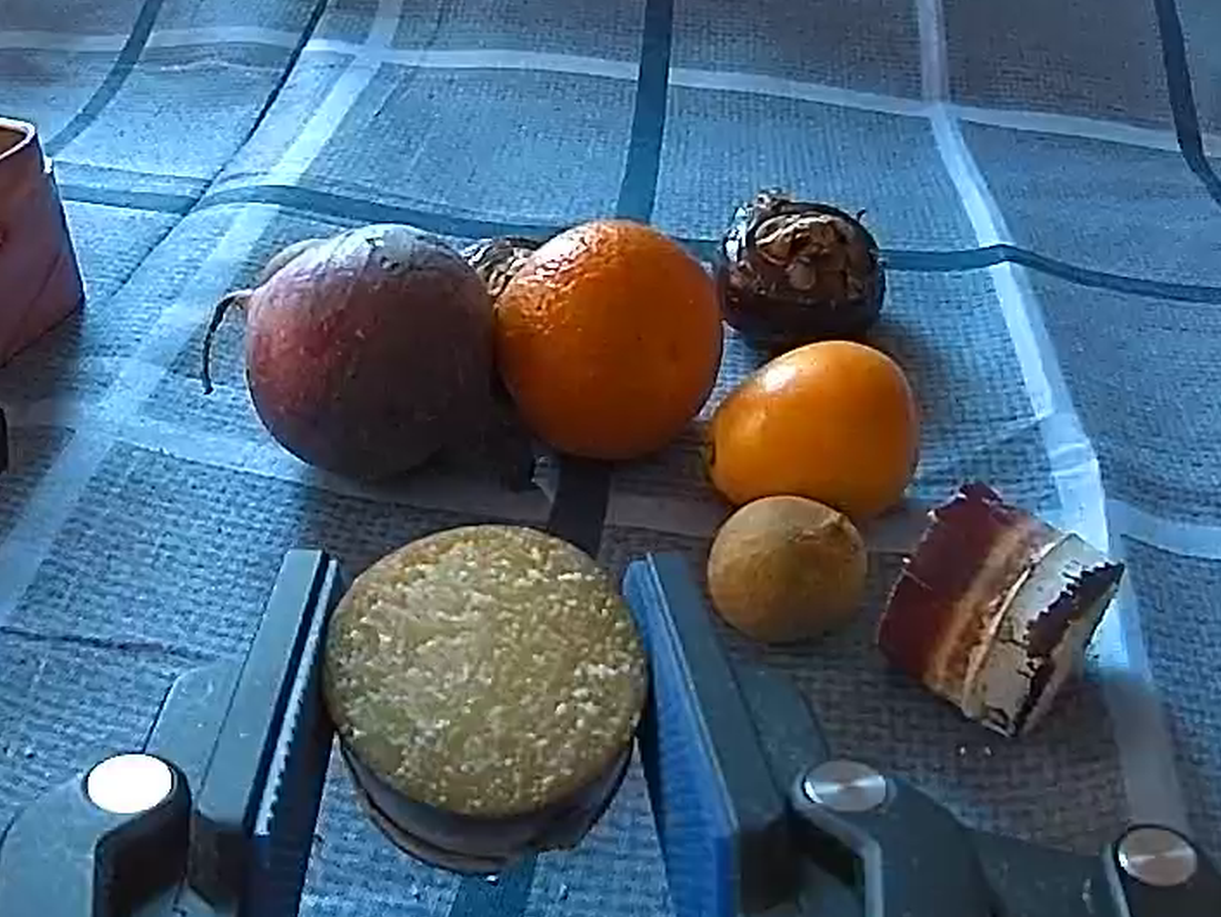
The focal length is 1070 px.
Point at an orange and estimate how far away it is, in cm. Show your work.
Position in the image: (602, 320)
Edge pixels: (608, 220), (608, 459)
Size in the image = 459 - 220 = 239 px
Physical size ≈ 4.7 cm
Depth = focal length · physical size / size in the image = 1070 · 4.7 / 239 = 21.0 cm
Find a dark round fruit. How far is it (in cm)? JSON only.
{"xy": [805, 274], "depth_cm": 23.7}
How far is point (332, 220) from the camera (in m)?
0.30
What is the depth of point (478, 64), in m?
0.38
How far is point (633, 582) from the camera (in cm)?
11.3
